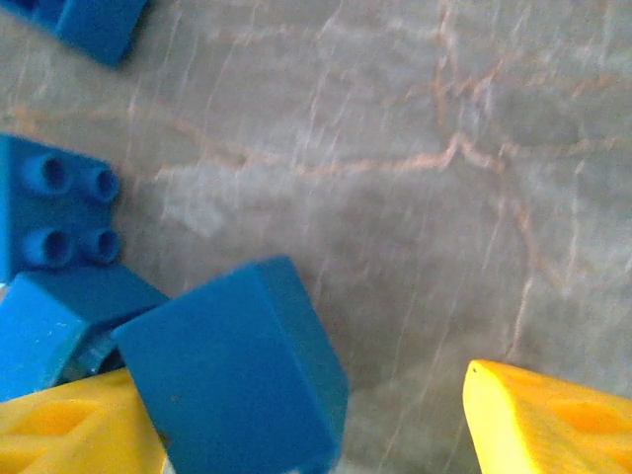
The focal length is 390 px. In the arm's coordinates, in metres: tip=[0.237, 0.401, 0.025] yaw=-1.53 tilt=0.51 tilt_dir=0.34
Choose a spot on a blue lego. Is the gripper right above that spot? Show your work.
Blue lego: at (233, 364)
Going straight down, the gripper lands at: (321, 378)
Error right in the picture ≈ -0.013 m
Error up in the picture ≈ 0.011 m
Picture right, in the arm's axes = (cos(yaw), sin(yaw)) = (cos(-1.53), sin(-1.53)) = (0.041, -0.999)
Picture up, in the arm's axes = (-sin(yaw), cos(yaw)) = (0.999, 0.041)
Move = error right × picture right + error up × picture up = -0.013 × (0.041, -0.999) + 0.011 × (0.999, 0.041) = (0.010, 0.013) m
Goal = tip + move = (0.237, 0.401) + (0.010, 0.013) = (0.247, 0.414) m
Length of the move = √(0.010² + 0.013²) = 0.016 m
Lined up (within 0.02 m)? 0.016 < 0.02, so yes
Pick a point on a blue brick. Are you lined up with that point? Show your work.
Blue brick: at (57, 193)
Going straight down, the gripper lands at: (321, 378)
Error right in the picture ≈ -0.059 m
Error up in the picture ≈ 0.045 m
Picture right, in the arm's axes = (cos(yaw), sin(yaw)) = (cos(-1.53), sin(-1.53)) = (0.041, -0.999)
Picture up, in the arm's axes = (-sin(yaw), cos(yaw)) = (0.999, 0.041)
Move = error right × picture right + error up × picture up = -0.059 × (0.041, -0.999) + 0.045 × (0.999, 0.041) = (0.043, 0.061) m
Goal = tip + move = (0.237, 0.401) + (0.043, 0.061) = (0.280, 0.462) m
Length of the move = √(0.043² + 0.061²) = 0.075 m
Lined up (within 0.02 m)? 0.075 ≥ 0.02, so no
